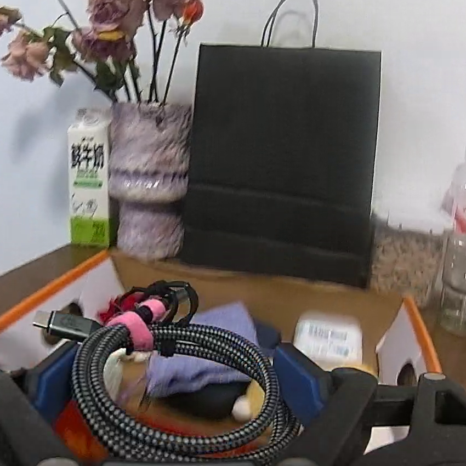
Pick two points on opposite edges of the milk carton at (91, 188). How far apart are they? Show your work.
Real size ≈ 23.3 cm
Opposite edges: (90, 108), (93, 245)
Apparent size = √((93 - 90)² + (245 - 108)²) = 137 px
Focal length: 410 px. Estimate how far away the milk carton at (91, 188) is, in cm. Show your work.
Depth = focal length · real size / apparent size = 410 · 23.3 / 137 = 69.7 cm
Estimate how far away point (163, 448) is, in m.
0.105
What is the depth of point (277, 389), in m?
0.122
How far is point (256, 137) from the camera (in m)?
0.514
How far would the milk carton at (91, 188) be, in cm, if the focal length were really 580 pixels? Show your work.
Depth = focal length · real size / apparent size = 580 · 23.3 / 137 = 98.6 cm
